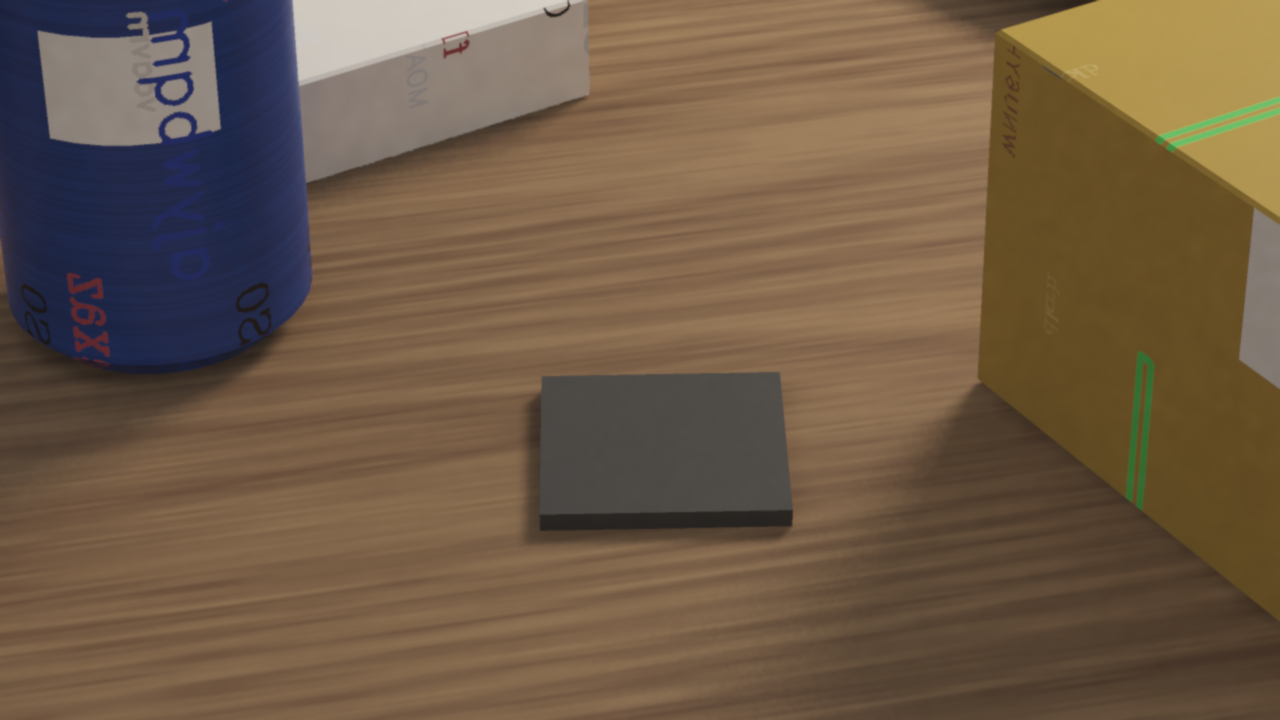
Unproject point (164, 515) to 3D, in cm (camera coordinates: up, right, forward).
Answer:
(-2.9, -9.0, 65.6)

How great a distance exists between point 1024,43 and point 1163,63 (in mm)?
26

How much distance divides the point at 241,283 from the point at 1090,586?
0.179 m

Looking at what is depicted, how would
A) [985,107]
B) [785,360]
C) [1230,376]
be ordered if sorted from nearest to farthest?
[1230,376]
[785,360]
[985,107]

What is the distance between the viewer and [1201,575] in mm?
637

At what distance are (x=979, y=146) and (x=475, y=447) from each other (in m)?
0.159

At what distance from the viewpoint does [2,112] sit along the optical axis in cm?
67.1

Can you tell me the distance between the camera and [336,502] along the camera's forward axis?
0.659 metres

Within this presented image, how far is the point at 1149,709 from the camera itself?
60.4cm

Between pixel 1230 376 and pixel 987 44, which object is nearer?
pixel 1230 376

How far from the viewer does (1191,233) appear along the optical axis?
61.3cm

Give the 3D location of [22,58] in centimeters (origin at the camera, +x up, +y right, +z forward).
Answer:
(5.7, -11.7, 65.8)

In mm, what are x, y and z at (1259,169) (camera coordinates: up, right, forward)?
(33, 108, 604)

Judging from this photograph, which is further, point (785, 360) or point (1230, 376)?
point (785, 360)

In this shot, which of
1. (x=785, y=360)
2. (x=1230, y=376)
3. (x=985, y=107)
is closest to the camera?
(x=1230, y=376)

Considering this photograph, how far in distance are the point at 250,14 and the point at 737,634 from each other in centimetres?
15.2

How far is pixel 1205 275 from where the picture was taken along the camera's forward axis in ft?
2.011

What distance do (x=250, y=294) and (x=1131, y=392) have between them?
0.176 meters

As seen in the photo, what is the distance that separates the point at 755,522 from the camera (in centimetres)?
65.1

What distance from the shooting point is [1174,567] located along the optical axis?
25.17 inches

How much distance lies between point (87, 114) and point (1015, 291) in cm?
18.1

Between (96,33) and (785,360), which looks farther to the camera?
(785,360)

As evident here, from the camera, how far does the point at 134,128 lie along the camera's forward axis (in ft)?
2.167
